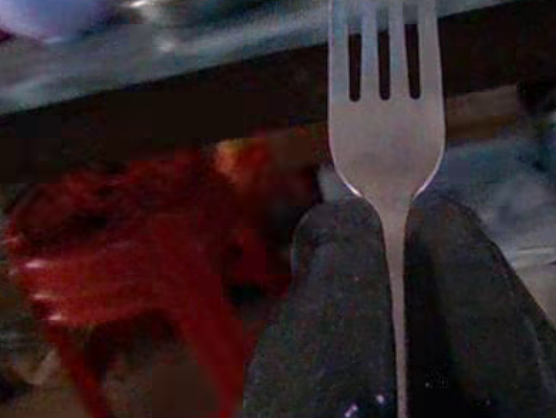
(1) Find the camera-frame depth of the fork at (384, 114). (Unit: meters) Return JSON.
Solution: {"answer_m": 0.115}
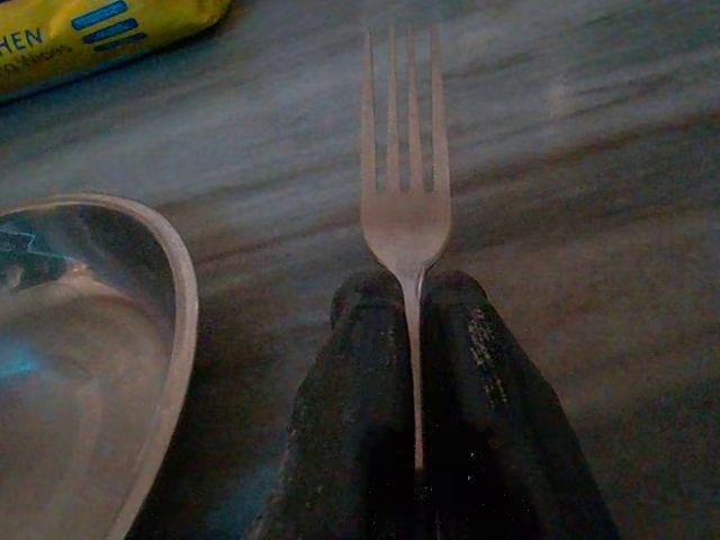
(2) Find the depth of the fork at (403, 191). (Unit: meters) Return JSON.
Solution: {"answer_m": 0.130}
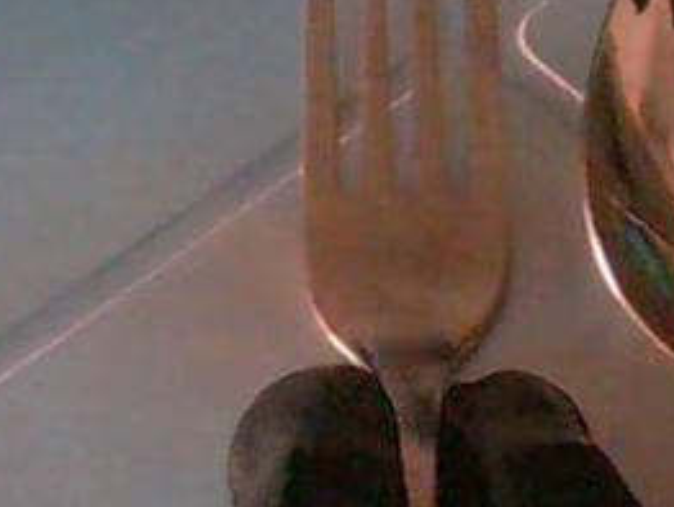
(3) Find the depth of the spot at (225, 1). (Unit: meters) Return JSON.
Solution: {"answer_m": 0.153}
